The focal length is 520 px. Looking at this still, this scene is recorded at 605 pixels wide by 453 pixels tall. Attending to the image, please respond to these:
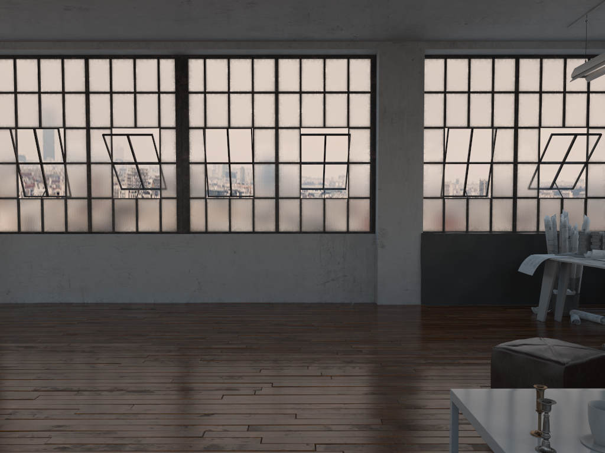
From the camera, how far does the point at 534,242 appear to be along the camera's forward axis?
21.4 ft

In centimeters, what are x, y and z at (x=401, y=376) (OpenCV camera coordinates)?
(69, 94, 365)

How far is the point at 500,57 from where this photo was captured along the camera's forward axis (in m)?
6.67

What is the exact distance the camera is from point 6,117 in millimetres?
6729

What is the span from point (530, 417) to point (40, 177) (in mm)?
6741

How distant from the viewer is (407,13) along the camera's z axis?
5541 millimetres

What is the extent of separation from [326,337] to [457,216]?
2.94 meters

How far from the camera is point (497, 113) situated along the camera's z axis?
6.73m

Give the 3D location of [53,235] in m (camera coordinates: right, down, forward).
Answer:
(-3.20, -0.07, 6.72)

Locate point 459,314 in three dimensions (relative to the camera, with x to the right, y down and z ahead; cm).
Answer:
(178, 83, 593)

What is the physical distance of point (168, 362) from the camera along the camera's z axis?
399cm

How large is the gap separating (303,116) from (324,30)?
3.59ft

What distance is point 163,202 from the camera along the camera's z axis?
6778mm

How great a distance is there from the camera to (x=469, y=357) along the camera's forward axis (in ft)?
13.5

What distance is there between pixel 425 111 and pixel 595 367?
4.66 metres

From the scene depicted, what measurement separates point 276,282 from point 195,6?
3336mm

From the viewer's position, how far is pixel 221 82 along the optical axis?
22.0 feet

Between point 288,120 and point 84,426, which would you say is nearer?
point 84,426

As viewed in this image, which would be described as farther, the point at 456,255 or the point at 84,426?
the point at 456,255

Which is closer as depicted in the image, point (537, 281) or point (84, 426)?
point (84, 426)

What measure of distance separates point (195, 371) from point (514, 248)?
4500mm
